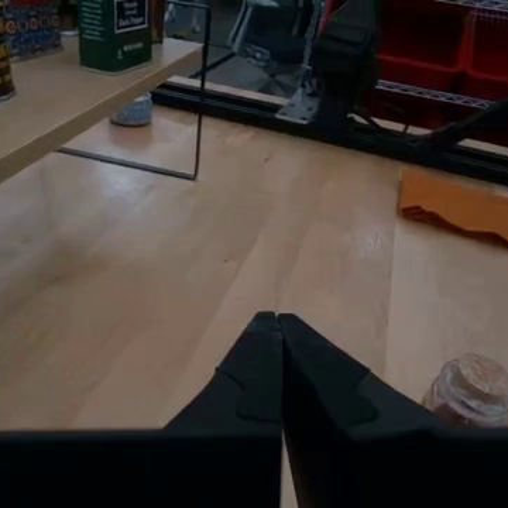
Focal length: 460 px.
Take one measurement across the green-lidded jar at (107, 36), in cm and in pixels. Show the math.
Physical size ~ 5.2 cm
Opposite edges: (79, 36), (150, 36)
Apparent size = 150 - 79 = 71 px
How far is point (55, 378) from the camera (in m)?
0.275
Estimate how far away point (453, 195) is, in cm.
54.6
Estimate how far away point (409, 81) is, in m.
1.808
